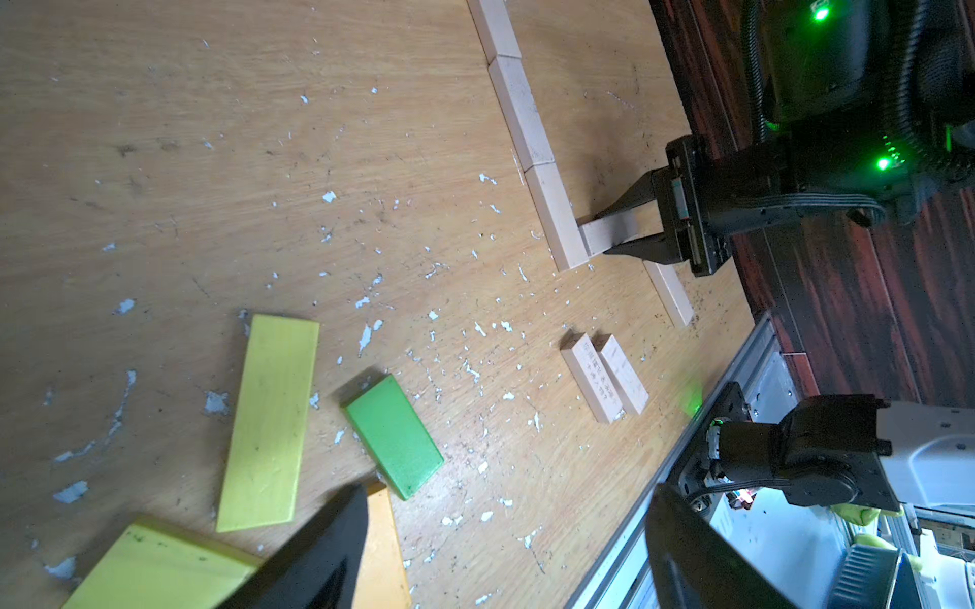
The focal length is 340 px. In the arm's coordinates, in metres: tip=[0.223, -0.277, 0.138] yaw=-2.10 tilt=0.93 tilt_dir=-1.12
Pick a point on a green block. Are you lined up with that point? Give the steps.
Green block: pixel (387, 424)
Where the gripper would land if lowered straight down: (372, 454)
Offset right in the image ≈ 0.006 m
Offset up in the image ≈ 0.015 m
Image right, in the arm's axes = (cos(yaw), sin(yaw)) = (cos(-2.10), sin(-2.10)) = (-0.505, -0.863)
Image up, in the arm's axes = (-sin(yaw), cos(yaw)) = (0.863, -0.505)
Move = offset right × image right + offset up × image up = 0.006 × (-0.505, -0.863) + 0.015 × (0.863, -0.505) = (0.010, -0.013) m
Target = tip + move = (0.223, -0.277) + (0.010, -0.013) = (0.233, -0.290) m
Distance to move = √(0.010² + (-0.013)²) = 0.016 m
Lined up (within 0.02 m)? 0.016 < 0.02, so yes
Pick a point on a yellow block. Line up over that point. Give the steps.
Yellow block: pixel (259, 493)
Where the gripper would land if lowered straight down: (372, 454)
Offset right in the image ≈ -0.049 m
Offset up in the image ≈ -0.011 m
Image right, in the arm's axes = (cos(yaw), sin(yaw)) = (cos(-2.10), sin(-2.10)) = (-0.505, -0.863)
Image up, in the arm's axes = (-sin(yaw), cos(yaw)) = (0.863, -0.505)
Move = offset right × image right + offset up × image up = -0.049 × (-0.505, -0.863) + (-0.011) × (0.863, -0.505) = (0.015, 0.048) m
Target = tip + move = (0.223, -0.277) + (0.015, 0.048) = (0.238, -0.229) m
Distance to move = √(0.015² + 0.048²) = 0.050 m
Already lined up (within 0.02 m)? 0.050 ≥ 0.02, so no
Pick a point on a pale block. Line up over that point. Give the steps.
Pale block: pixel (587, 369)
Where the gripper would land if lowered straight down: (372, 454)
Offset right in the image ≈ 0.175 m
Offset up in the image ≈ 0.051 m
Image right, in the arm's axes = (cos(yaw), sin(yaw)) = (cos(-2.10), sin(-2.10)) = (-0.505, -0.863)
Image up, in the arm's axes = (-sin(yaw), cos(yaw)) = (0.863, -0.505)
Move = offset right × image right + offset up × image up = 0.175 × (-0.505, -0.863) + 0.051 × (0.863, -0.505) = (-0.044, -0.177) m
Target = tip + move = (0.223, -0.277) + (-0.044, -0.177) = (0.179, -0.454) m
Distance to move = √((-0.044)² + (-0.177)²) = 0.182 m
Already lined up (within 0.02 m)? 0.182 ≥ 0.02, so no
